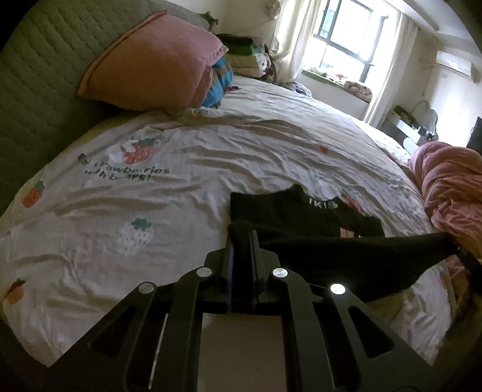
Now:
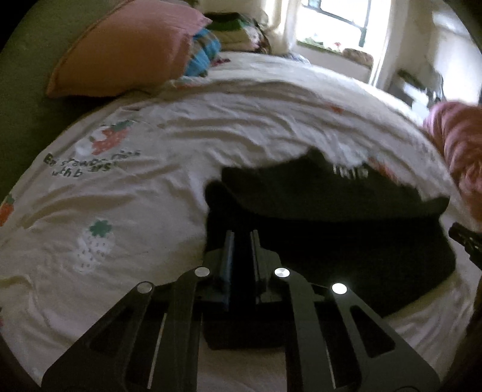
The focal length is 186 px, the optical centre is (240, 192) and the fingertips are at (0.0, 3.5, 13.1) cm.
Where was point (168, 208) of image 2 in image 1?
[194, 216]
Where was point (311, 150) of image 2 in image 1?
[294, 185]
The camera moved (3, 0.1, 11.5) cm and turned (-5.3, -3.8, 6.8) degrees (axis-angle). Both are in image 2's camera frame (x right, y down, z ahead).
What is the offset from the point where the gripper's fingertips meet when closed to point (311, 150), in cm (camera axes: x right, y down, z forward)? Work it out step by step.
In image 1: (294, 185)
Lens distortion: too large to triangulate
Depth: about 28.6 cm
Right of the camera: about 11.8 cm
Down from the camera: about -6.8 cm
From the fingertips = (right, down, depth) - fingertips = (11.8, -6.8, 28.6) - (0.0, 3.5, 13.1) = (11.8, -10.3, 15.5) cm
Between the fingers? no
